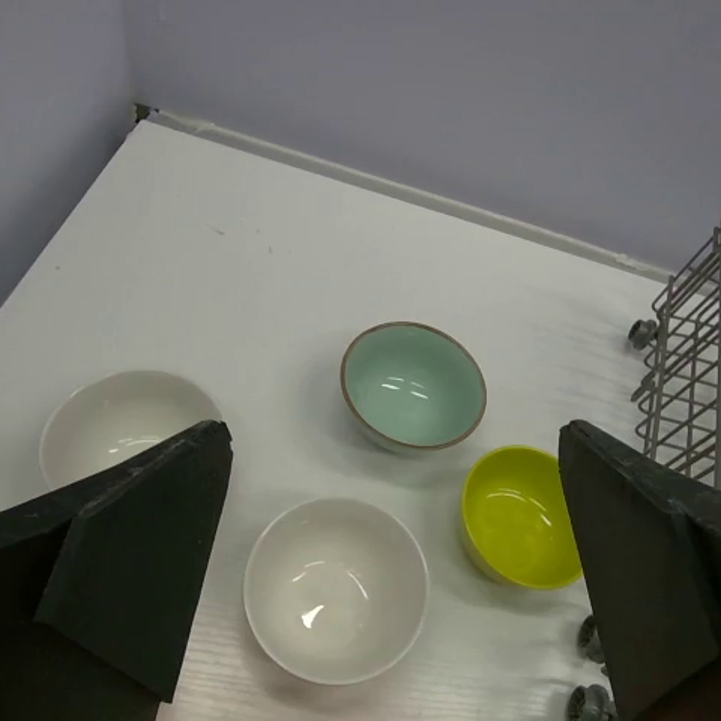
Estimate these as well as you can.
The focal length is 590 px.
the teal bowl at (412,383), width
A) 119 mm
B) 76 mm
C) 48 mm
A
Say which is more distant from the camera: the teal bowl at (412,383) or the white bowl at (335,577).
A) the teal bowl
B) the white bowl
A
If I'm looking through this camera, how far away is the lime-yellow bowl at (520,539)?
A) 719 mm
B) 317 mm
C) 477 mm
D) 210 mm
C
